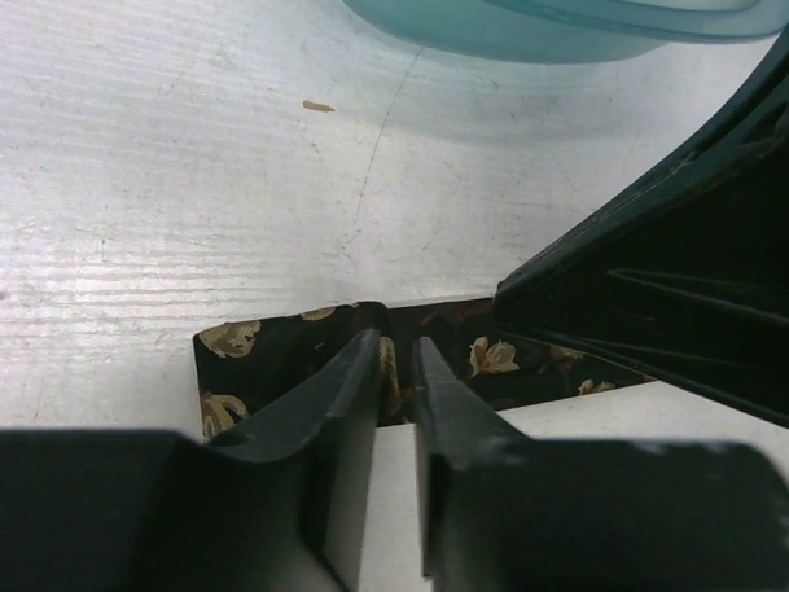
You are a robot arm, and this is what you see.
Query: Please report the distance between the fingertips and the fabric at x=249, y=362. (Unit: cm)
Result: 5.4
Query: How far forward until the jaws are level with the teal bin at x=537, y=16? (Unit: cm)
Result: 7.6
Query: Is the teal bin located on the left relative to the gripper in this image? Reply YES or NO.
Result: NO
